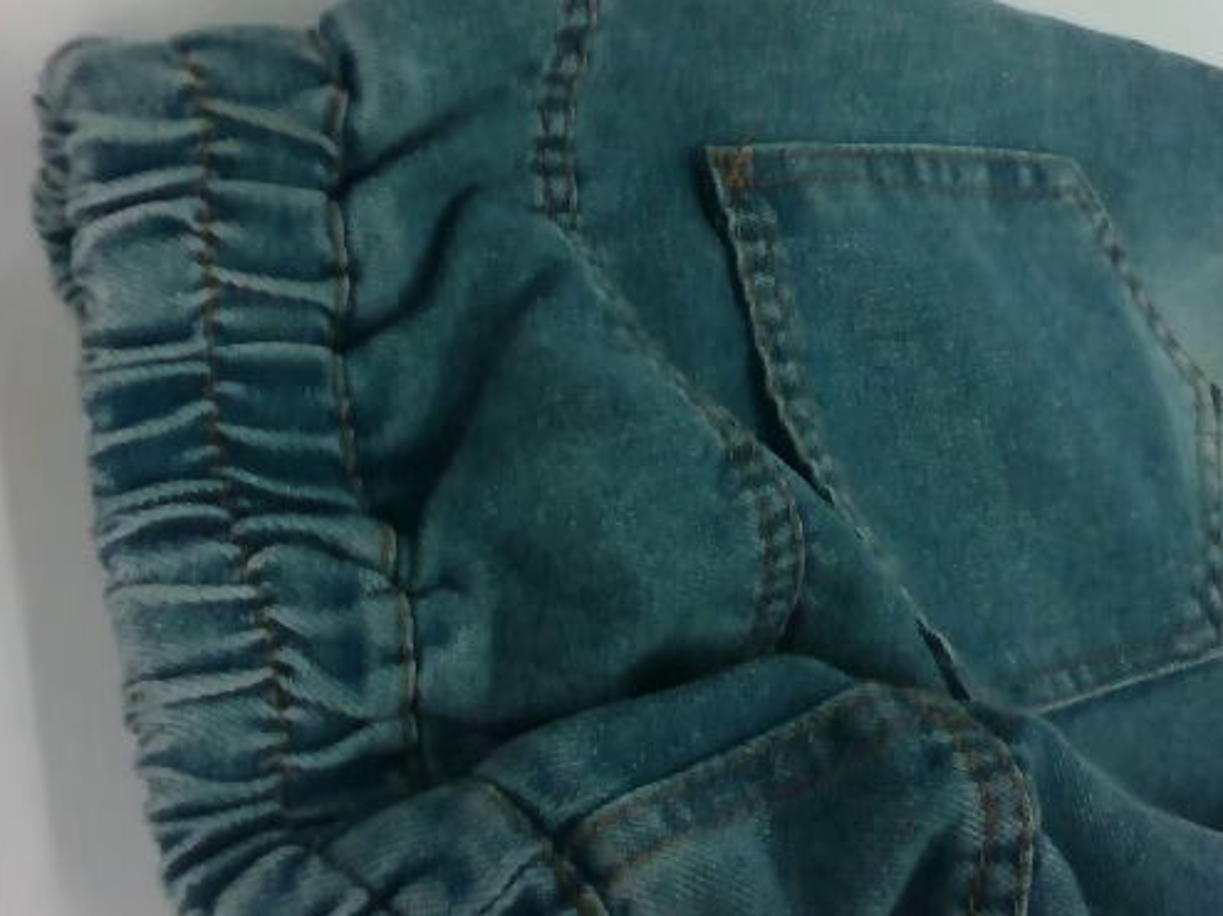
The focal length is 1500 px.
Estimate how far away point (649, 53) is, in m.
0.264
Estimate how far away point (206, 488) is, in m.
0.200
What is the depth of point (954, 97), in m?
0.314
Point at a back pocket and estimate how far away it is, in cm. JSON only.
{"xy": [984, 392], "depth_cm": 29.6}
